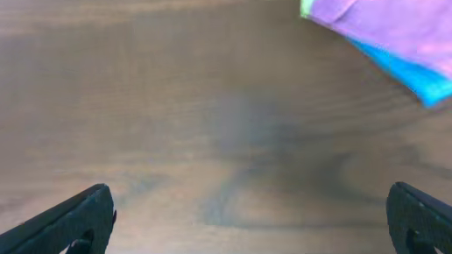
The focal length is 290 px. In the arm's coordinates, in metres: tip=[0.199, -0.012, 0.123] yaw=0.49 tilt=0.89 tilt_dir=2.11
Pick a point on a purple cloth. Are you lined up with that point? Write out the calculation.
Purple cloth: pixel (428, 1)
Where the gripper would land if lowered vertically: (256, 225)
Error right in the picture ≈ 0.150 m
Error up in the picture ≈ 0.176 m
Picture right, in the arm's axes = (cos(yaw), sin(yaw)) = (cos(0.49), sin(0.49)) = (0.882, 0.471)
Picture up, in the arm's axes = (-sin(yaw), cos(yaw)) = (-0.471, 0.882)
Move = error right × picture right + error up × picture up = 0.150 × (0.882, 0.471) + 0.176 × (-0.471, 0.882) = (0.049, 0.226) m
New position = tip + move = (0.199, -0.012) + (0.049, 0.226) = (0.248, 0.214) m
Length of the move = √(0.049² + 0.226²) = 0.231 m
Lined up (within 0.02 m)? 0.231 ≥ 0.02, so no
